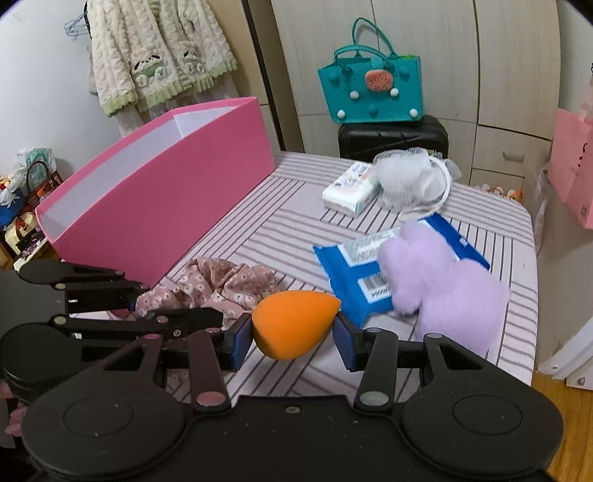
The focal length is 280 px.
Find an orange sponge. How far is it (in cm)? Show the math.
Pixel: (293, 323)
Edges: (296, 290), (296, 358)
Size in the image = 358 − 290 = 68 px
Actual size ≈ 3.5 cm
Distance = focal length × actual size ÷ size in the image = 280 × 3.5 ÷ 68 = 14.4 cm
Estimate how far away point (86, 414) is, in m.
0.040
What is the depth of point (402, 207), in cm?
26.2
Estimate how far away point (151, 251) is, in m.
0.248
